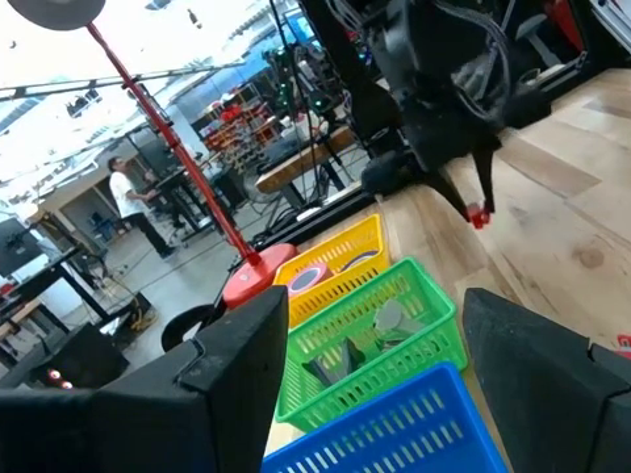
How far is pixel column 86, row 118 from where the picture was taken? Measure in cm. roughly 443.7cm
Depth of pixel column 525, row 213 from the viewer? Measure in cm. roughly 43.6cm
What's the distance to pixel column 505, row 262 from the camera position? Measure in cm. roughly 38.5cm
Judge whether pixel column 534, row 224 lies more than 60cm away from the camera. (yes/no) no
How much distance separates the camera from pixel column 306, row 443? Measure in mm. roughly 275mm
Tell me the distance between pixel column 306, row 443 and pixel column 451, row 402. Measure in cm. roughly 9.7cm
